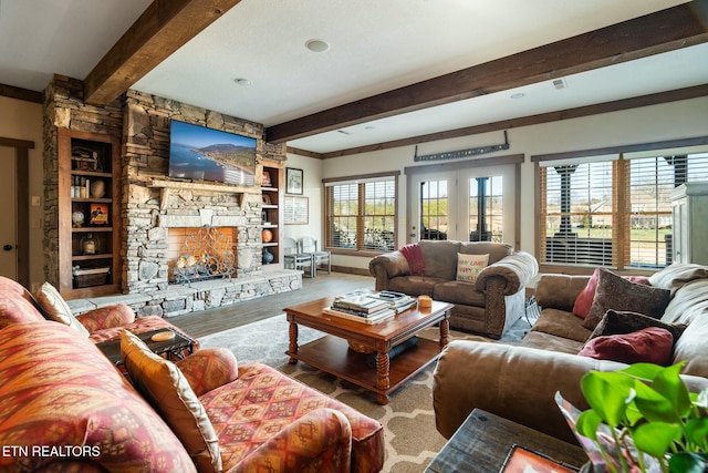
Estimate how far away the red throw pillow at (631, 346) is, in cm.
120.9
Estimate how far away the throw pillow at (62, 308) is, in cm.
166.8
